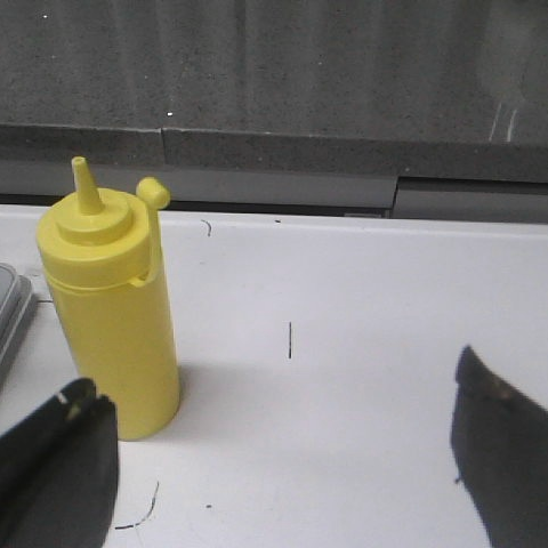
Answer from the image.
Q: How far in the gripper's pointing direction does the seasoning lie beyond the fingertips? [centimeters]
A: 16.7
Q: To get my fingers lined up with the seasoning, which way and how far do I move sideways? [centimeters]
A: 8.6 to the left
